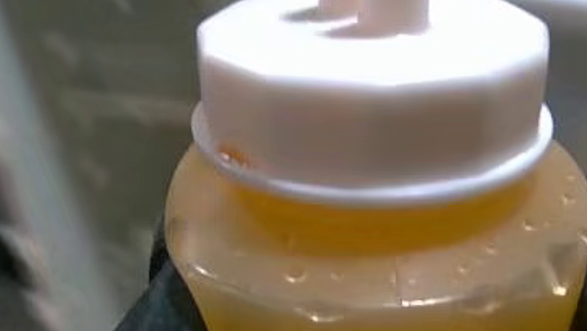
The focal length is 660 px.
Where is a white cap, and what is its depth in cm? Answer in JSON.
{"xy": [370, 86], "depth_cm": 5.4}
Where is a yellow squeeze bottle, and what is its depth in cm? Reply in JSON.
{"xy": [381, 216], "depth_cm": 5.8}
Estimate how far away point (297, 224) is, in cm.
6.1
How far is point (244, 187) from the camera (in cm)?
6.3
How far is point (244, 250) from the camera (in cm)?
6.3
